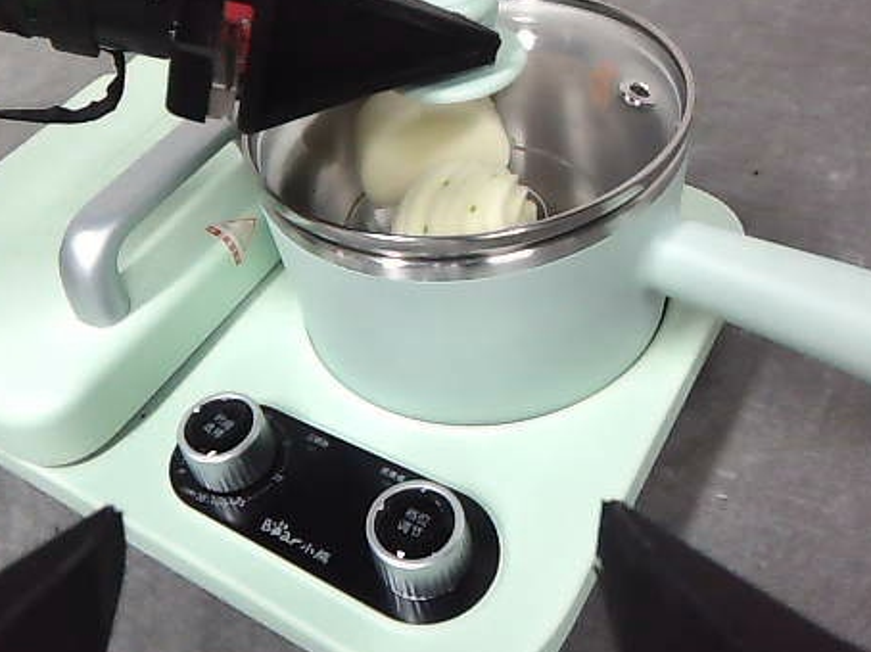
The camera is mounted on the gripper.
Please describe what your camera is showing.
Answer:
A black gripper is at the lid of a pale green pot with two buns inside, sitting on a matching appliance with two control knobs.
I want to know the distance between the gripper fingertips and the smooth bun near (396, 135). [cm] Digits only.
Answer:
24.7
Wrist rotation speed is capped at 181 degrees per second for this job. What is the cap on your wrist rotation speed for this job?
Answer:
181 degrees per second
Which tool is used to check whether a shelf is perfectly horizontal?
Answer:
A spirit level
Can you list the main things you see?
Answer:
Pot with glass lid, buns, green cooking appliance, knobs, black grippers
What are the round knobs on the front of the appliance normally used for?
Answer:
They are turned to adjust the appliance's settings.
